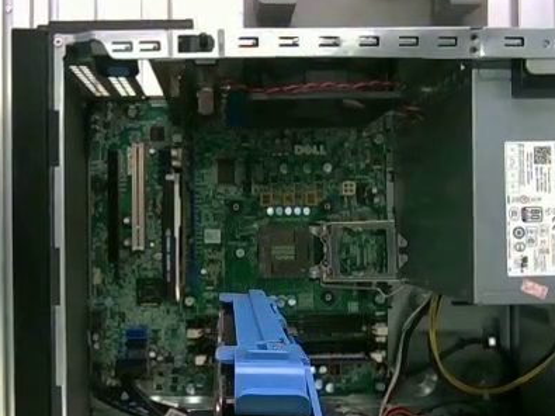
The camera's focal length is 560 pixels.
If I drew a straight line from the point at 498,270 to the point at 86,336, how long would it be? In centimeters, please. 29.8
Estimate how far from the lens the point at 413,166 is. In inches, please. 17.1
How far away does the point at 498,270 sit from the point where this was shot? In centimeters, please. 33.2
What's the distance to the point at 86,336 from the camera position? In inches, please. 16.6
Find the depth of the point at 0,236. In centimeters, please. 45.7
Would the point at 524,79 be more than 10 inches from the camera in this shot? yes
